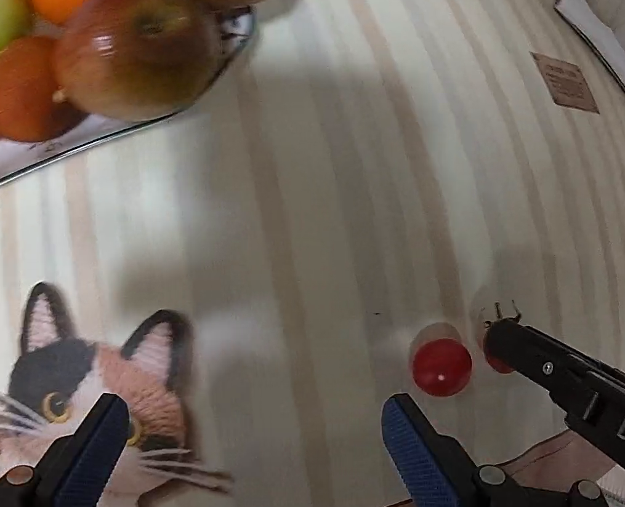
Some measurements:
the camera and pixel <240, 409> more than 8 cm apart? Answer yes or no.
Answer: Yes.
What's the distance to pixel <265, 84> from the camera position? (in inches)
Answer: It's 8.0 in away.
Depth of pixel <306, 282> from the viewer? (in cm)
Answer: Close to 19.1 cm.
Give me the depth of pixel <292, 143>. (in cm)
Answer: I'd say 20.0 cm.
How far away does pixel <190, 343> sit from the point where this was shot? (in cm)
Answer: That's 17.5 cm.
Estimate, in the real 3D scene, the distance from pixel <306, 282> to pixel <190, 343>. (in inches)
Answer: Best guess: 2.6 in.
